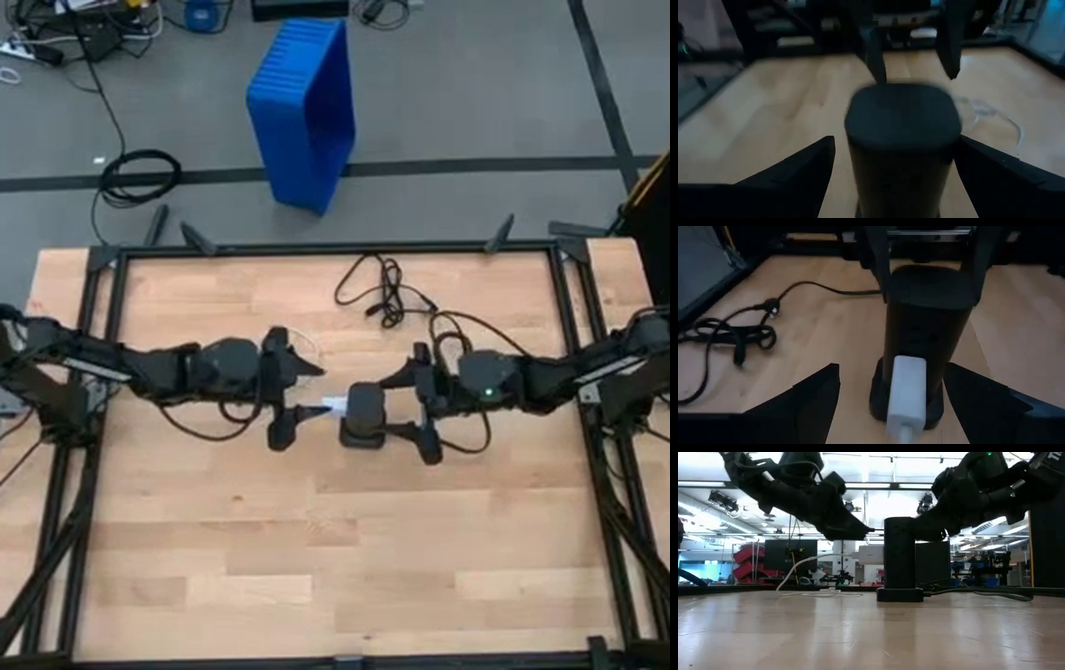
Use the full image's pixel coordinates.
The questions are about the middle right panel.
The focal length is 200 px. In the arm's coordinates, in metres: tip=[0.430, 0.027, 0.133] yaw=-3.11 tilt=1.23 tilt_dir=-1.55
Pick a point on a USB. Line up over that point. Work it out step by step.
USB: pixel (906, 397)
Where the gripper would land: (888, 393)
Offset right in the picture ≈ 0.010 m
Offset up in the picture ≈ -0.003 m
Picture right, in the arm's axes = (cos(yaw), sin(yaw)) = (cos(-3.11), sin(-3.11)) = (-1.000, -0.032)
Picture up, in the arm's axes = (-sin(yaw), cos(yaw)) = (0.032, -1.000)
Move = offset right × picture right + offset up × picture up = 0.010 × (-1.000, -0.032) + (-0.003) × (0.032, -1.000) = (-0.010, 0.003) m
Goal = tip + move = (0.430, 0.027) + (-0.010, 0.003) = (0.420, 0.030) m
Length of the move = √((-0.010)² + 0.003²) = 0.010 m
Lined up before the move (within 0.02 m)? 0.010 < 0.02, so yes
